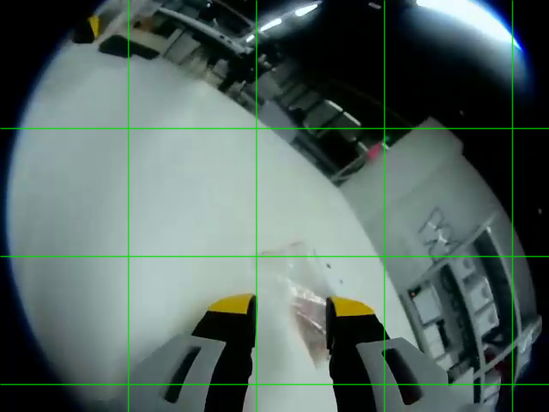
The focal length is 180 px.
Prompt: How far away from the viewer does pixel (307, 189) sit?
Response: Roughly 0.437 m from the viewpoint.

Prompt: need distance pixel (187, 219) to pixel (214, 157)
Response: 0.108 m or so.

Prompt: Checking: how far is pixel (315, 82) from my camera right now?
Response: 3.944 m.

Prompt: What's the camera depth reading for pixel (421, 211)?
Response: It's roughly 2.002 m from the lens.

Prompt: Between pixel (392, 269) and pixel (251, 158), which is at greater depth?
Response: Pixel (392, 269).

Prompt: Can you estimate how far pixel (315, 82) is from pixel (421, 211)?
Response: Around 4.142 m, point to point.

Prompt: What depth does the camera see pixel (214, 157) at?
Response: Approximately 0.203 m.

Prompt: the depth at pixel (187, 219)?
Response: Looks like 0.124 m.

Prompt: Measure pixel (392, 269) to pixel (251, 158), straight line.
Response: It's about 2.483 m.

